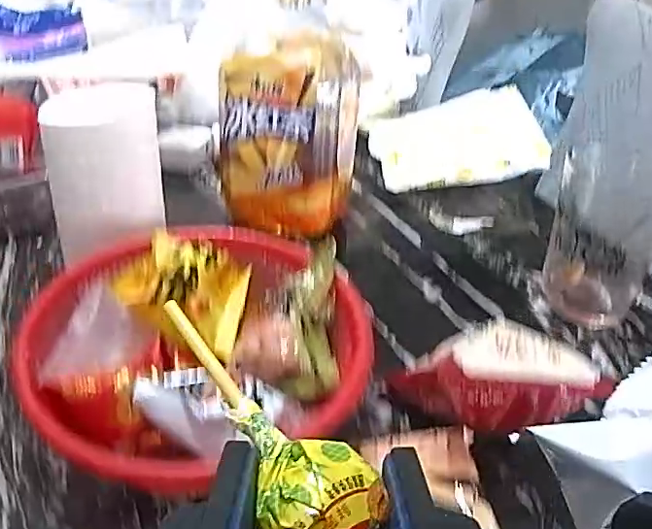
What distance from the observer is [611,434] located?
147 millimetres

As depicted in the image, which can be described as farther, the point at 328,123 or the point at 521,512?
the point at 328,123

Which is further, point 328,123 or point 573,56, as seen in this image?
point 573,56

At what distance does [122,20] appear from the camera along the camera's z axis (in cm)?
64.0

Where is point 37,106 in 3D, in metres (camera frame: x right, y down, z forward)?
(-0.245, -0.140, 0.458)

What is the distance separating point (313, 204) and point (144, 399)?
0.23m

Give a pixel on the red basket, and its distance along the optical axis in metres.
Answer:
(85, 427), 0.234 metres

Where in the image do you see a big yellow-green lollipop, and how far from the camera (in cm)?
[317,503], 10.0 cm

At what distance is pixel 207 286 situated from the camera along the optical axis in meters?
0.31

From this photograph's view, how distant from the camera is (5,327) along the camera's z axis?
35.7 cm

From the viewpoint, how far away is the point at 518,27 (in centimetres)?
204.6

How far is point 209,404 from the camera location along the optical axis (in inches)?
9.68

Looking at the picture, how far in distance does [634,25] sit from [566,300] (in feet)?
1.63

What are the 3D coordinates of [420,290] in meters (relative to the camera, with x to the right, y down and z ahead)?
(0.067, 0.018, 0.418)

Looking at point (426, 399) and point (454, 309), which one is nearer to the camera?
point (426, 399)

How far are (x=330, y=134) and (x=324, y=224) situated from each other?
75 mm

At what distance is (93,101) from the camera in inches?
13.65

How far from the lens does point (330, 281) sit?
312 millimetres

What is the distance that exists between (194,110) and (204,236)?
28.1cm
